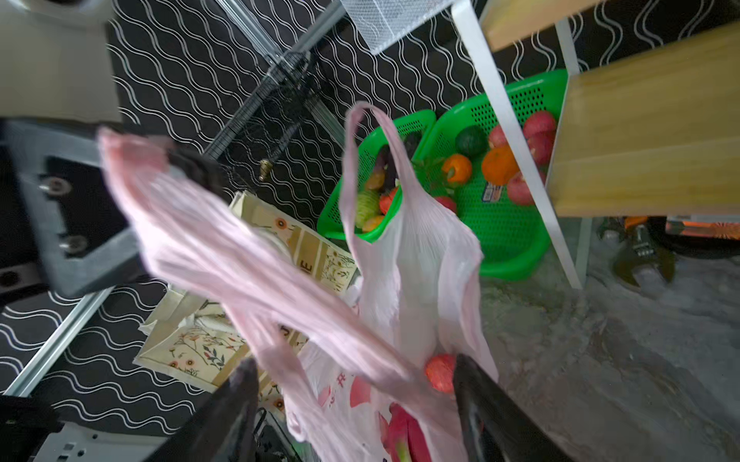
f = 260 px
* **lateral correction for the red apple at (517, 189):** Right
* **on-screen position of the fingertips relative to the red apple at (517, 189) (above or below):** Below
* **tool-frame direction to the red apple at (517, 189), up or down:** Down
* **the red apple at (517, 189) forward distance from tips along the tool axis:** 33.4 centimeters
